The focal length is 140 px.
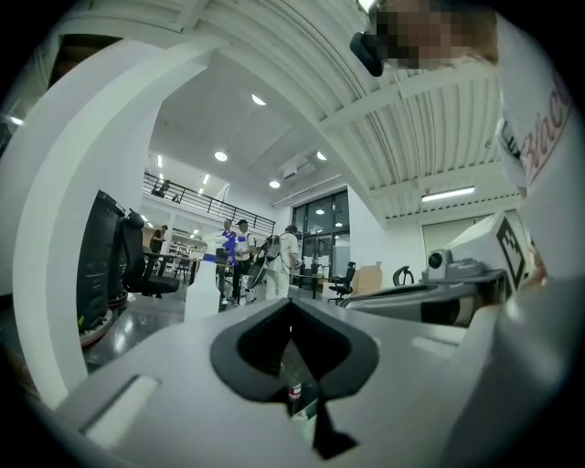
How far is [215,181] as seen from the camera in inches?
253.53

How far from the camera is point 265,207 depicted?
740.8cm

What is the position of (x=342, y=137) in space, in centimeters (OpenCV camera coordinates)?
(67.4, -129.8, 159.6)

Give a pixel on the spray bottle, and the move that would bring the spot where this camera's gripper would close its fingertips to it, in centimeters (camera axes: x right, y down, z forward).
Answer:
(203,288), offset (-20.2, 6.8, 14.8)

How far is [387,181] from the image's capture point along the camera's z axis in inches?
88.63

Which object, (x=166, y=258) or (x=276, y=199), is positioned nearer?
(x=166, y=258)

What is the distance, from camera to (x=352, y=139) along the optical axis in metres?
1.590

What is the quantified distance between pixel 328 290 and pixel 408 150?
3.890 meters

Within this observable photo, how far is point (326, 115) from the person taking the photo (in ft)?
4.503

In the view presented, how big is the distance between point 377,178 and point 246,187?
19.312ft

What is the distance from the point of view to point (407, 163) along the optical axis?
5.657 ft

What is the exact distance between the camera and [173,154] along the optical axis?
451.0 cm

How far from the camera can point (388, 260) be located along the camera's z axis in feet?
11.751

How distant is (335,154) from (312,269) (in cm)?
490.8

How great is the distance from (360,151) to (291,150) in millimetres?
3749

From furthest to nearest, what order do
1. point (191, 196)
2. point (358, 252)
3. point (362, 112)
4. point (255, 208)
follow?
point (255, 208), point (191, 196), point (358, 252), point (362, 112)

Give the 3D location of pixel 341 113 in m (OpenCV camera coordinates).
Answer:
(0.550, -1.347, 1.221)

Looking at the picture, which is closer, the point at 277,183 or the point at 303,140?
the point at 303,140
